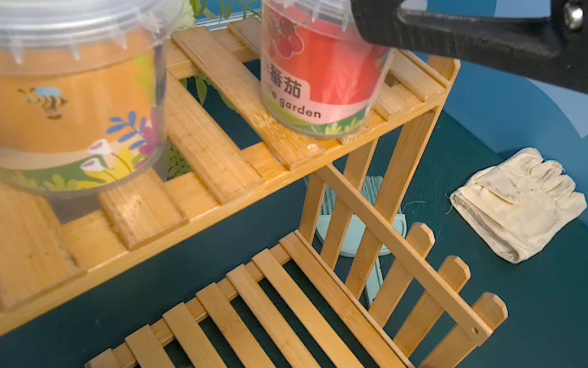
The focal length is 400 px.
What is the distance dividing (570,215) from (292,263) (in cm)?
41.3

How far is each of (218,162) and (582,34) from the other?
0.434 ft

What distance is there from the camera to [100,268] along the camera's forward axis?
0.141 m

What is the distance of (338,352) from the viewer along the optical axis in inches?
14.99

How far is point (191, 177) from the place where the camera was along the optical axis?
0.539ft

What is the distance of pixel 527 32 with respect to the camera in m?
0.107

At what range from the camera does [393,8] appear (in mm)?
120

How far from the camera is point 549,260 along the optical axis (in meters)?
0.483

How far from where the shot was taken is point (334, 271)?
17.79 inches

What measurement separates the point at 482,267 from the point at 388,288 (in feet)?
0.602

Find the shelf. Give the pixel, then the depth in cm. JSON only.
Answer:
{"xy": [220, 148], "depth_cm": 16.9}

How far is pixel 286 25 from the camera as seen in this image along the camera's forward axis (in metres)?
0.145

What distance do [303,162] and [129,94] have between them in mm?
68

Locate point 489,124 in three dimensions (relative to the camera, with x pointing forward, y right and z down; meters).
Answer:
(0.638, 0.342, -0.095)

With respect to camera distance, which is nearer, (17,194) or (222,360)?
(17,194)

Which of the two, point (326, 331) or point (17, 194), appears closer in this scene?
point (17, 194)

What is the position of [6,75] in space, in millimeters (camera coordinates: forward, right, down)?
(106, -62, -24)

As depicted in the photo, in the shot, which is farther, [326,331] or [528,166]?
[528,166]
